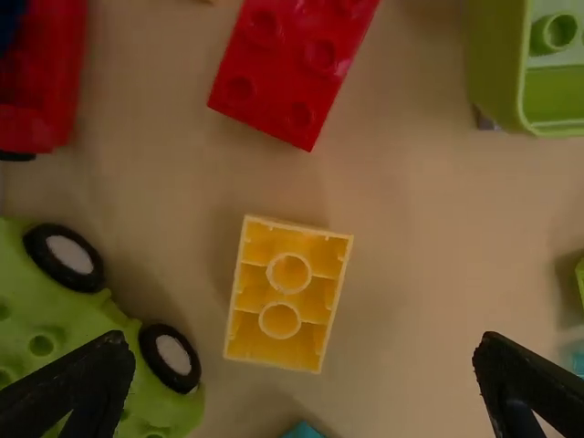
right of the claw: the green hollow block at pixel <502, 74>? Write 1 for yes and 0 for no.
1
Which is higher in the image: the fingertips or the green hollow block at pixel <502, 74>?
the green hollow block at pixel <502, 74>
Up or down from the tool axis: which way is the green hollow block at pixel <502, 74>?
up
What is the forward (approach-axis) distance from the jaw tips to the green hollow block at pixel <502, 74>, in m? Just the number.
0.026
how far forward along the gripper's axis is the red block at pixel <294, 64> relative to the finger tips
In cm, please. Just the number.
3.4
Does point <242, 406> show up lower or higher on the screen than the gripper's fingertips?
lower
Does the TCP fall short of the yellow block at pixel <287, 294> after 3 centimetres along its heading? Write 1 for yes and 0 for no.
0
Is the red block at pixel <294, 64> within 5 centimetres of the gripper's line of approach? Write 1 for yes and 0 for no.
0
